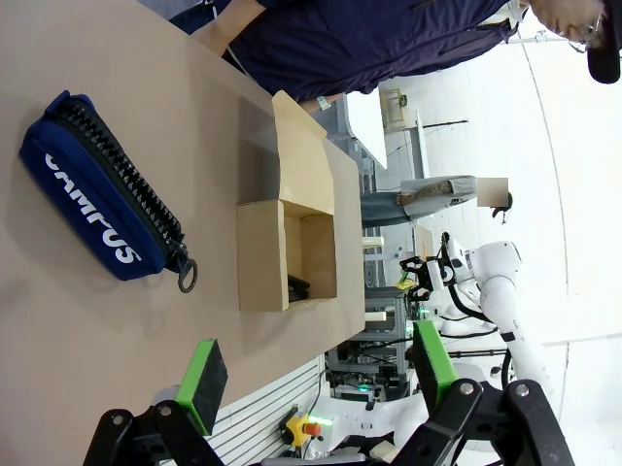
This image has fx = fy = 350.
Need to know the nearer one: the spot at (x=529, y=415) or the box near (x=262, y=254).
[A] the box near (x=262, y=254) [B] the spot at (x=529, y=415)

B

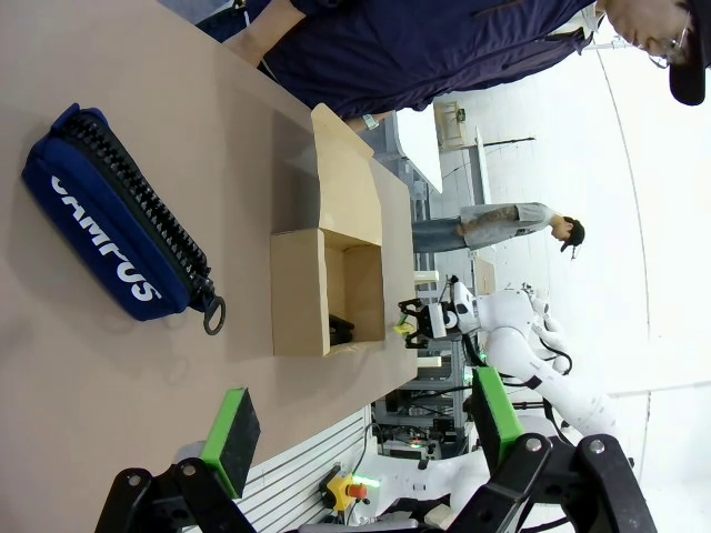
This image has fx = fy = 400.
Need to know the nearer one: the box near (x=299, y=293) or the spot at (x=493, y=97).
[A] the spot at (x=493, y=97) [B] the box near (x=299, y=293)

B

